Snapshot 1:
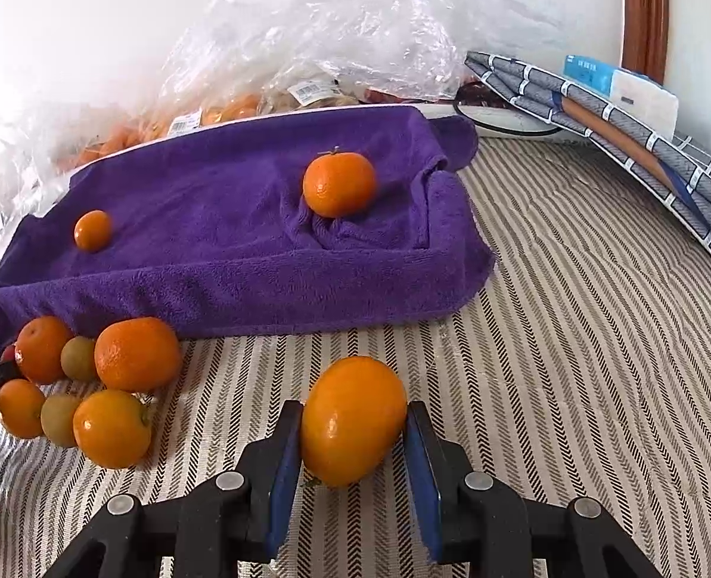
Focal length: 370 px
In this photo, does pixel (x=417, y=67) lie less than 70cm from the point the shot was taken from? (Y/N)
Y
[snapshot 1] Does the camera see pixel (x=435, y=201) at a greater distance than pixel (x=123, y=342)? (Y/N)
Y
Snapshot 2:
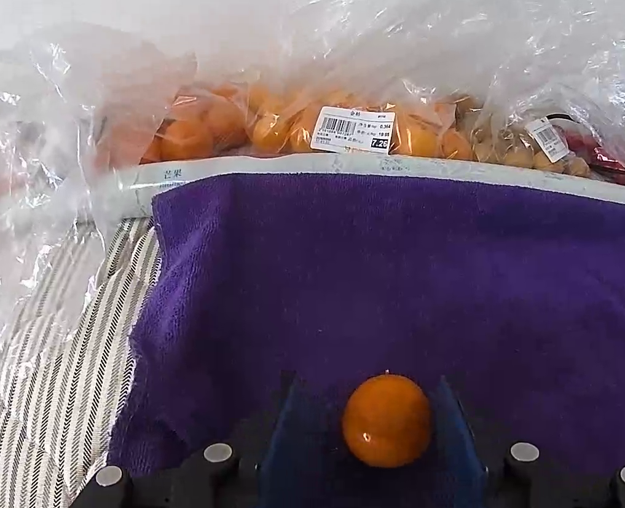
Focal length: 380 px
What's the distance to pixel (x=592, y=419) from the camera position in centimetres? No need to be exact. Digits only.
12
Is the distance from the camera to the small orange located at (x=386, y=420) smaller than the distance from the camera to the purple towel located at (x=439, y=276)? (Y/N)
Y
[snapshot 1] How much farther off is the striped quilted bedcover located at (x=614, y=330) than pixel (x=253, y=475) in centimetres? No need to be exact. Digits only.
7
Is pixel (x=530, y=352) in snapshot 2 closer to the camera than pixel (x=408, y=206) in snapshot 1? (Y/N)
Y
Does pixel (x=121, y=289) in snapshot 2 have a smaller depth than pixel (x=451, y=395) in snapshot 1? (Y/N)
N
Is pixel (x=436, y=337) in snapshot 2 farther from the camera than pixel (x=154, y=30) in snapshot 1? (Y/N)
N
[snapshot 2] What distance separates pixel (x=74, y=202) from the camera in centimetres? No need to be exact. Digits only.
17
